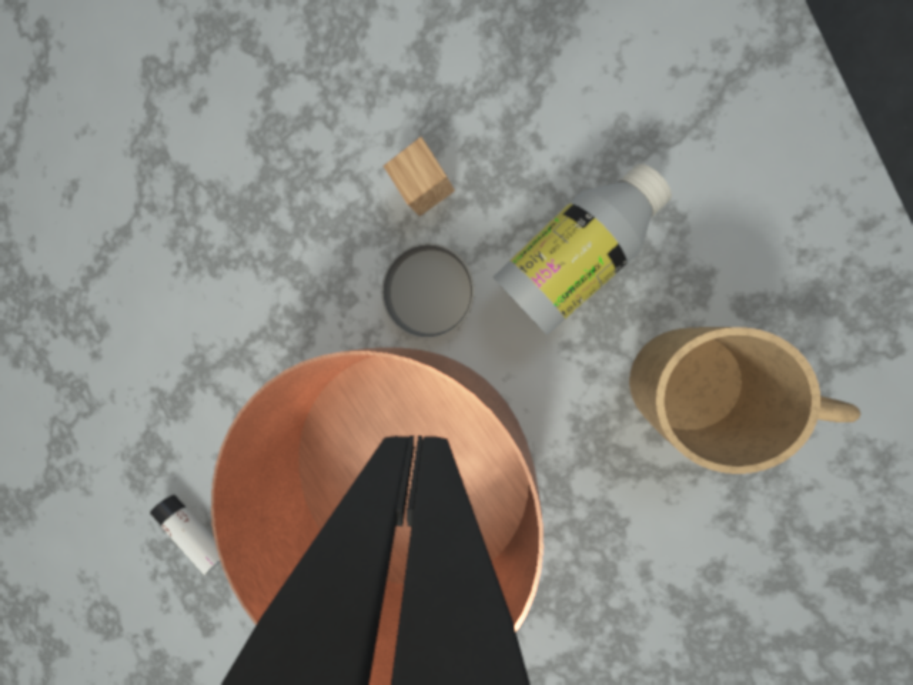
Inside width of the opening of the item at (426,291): 66mm
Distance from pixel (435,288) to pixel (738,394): 216mm
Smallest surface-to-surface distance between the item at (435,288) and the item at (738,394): 117mm
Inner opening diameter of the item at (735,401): 69mm
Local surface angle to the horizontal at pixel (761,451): 90°
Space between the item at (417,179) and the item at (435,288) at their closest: 22mm
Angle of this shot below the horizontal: 79°
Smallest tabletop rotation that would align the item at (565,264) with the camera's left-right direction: 43°
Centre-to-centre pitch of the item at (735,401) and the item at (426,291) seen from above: 188mm
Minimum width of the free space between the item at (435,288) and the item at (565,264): 16mm
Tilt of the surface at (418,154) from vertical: 90°
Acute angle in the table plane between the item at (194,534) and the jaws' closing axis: 42°
